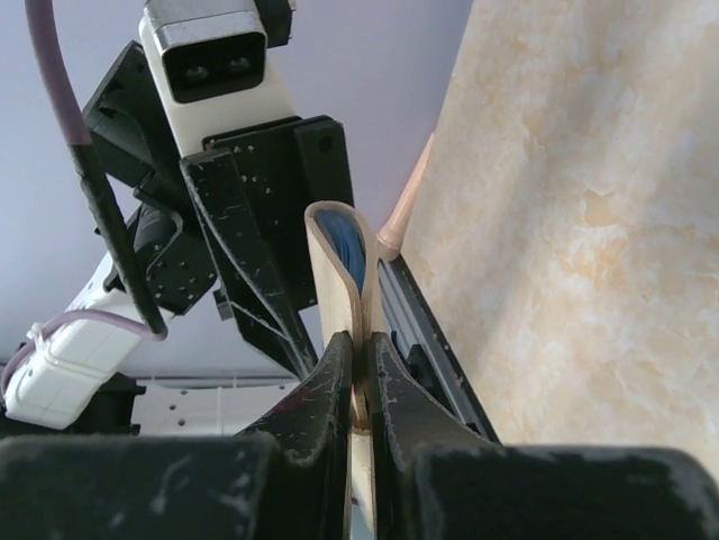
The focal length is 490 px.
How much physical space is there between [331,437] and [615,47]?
0.394 m

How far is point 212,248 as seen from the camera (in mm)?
233

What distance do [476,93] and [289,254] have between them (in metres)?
0.402

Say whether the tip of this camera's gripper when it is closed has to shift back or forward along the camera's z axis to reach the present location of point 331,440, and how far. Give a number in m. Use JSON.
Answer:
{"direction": "back", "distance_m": 0.076}

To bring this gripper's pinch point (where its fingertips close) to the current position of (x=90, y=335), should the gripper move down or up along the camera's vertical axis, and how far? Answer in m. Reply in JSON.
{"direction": "down", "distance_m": 0.028}

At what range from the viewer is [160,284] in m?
0.328

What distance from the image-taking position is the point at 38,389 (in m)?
0.391

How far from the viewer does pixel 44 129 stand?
615 mm

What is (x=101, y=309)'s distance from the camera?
0.353m

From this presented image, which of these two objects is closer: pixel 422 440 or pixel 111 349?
pixel 422 440

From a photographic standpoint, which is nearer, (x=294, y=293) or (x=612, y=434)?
(x=294, y=293)

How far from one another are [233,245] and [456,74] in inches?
19.16

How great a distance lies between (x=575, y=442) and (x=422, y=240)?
0.356 metres

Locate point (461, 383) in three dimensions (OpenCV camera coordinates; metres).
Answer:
(0.118, 0.130, 0.556)

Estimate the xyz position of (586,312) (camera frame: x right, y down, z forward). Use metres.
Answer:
(0.178, 0.033, 0.372)

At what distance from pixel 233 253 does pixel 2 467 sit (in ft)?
0.609

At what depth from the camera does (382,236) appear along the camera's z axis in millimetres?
776

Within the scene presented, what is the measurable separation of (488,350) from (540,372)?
0.278ft

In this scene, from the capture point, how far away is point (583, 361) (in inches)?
14.67

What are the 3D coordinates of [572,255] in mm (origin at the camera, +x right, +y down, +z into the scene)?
(174, -12, 390)

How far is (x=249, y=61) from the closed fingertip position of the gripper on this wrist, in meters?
0.134

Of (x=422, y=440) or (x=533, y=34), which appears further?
(x=533, y=34)

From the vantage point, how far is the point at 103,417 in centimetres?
45.6

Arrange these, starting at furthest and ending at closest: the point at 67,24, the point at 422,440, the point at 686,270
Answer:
the point at 67,24 > the point at 686,270 > the point at 422,440

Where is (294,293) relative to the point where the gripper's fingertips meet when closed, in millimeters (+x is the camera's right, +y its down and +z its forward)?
(-34, -10, 99)

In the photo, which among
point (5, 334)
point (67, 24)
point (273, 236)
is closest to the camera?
point (273, 236)

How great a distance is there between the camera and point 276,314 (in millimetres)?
214
